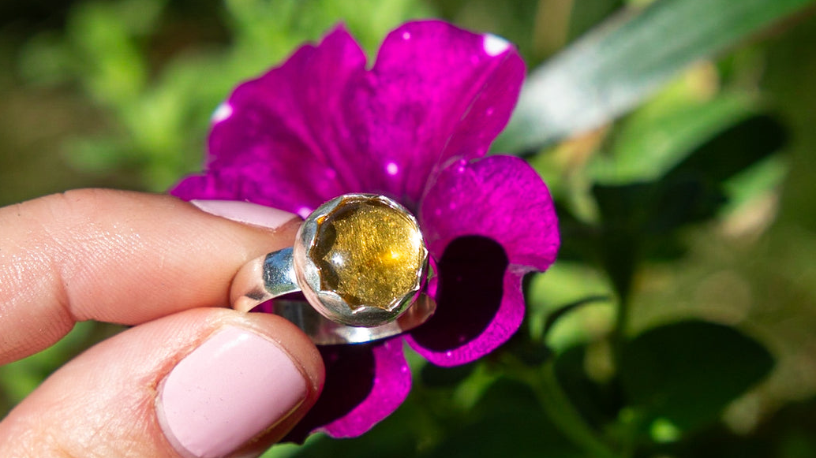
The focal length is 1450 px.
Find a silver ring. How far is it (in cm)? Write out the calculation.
Location: (346, 273)
Edges: (230, 293), (429, 258)
Apparent span = √((429 - 230)² + (293 - 258)²) = 202 px
Real span ≈ 2.0 cm
Distance = focal length · real span / apparent span = 1450 · 2.0 / 202 = 14.4 cm
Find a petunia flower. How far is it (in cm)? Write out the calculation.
Location: (409, 165)
Edges: (336, 28), (464, 361)
Apparent span = √((464 - 336)² + (361 - 28)²) = 357 px
Real span ≈ 3.9 cm
Distance = focal length · real span / apparent span = 1450 · 3.9 / 357 = 15.8 cm
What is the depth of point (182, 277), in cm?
16.4
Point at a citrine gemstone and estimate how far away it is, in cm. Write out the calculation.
Location: (369, 253)
Edges: (319, 220), (418, 285)
Apparent span = √((418 - 319)² + (285 - 220)²) = 118 px
Real span ≈ 1.1 cm
Distance = focal length · real span / apparent span = 1450 · 1.1 / 118 = 13.5 cm
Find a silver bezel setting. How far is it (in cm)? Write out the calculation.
Location: (331, 296)
Edges: (314, 210), (380, 324)
Apparent span = √((380 - 314)² + (324 - 210)²) = 132 px
Real span ≈ 1.3 cm
Distance = focal length · real span / apparent span = 1450 · 1.3 / 132 = 14.3 cm
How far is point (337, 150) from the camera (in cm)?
16.7
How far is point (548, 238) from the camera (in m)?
0.14
